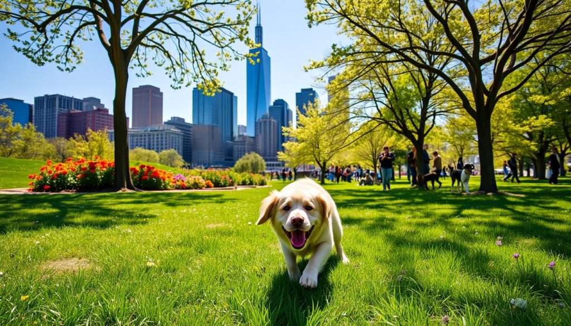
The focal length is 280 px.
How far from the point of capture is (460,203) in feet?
28.5

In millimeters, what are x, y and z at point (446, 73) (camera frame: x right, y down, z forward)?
(9335, -5192, 16031)

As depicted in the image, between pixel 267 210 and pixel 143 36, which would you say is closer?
pixel 267 210

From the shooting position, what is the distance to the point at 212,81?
16719mm

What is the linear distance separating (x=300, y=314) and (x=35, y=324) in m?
1.63

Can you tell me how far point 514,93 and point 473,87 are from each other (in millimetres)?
22797

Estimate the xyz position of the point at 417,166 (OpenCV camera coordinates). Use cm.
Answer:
(785, 20, 1642)

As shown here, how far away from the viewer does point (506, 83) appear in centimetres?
2723

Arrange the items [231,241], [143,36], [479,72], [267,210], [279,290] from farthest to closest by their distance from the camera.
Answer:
[143,36]
[479,72]
[231,241]
[267,210]
[279,290]

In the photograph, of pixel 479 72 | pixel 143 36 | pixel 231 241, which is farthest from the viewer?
pixel 143 36

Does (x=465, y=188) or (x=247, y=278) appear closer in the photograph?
(x=247, y=278)

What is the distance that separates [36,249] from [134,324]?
270 centimetres

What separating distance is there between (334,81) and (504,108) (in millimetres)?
17340

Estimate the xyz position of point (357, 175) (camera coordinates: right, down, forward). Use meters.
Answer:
(12.35, 2.21, 47.78)

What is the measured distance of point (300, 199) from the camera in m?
2.64

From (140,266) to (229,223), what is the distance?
2862 millimetres

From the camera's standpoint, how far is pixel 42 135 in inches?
2212

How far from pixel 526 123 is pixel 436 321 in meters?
30.2

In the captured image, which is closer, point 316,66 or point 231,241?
point 231,241

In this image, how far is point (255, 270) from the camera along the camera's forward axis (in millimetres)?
2752

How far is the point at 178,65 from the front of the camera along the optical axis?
17.0 meters

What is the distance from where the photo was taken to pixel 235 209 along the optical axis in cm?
775

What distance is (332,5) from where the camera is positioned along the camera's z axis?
446 inches
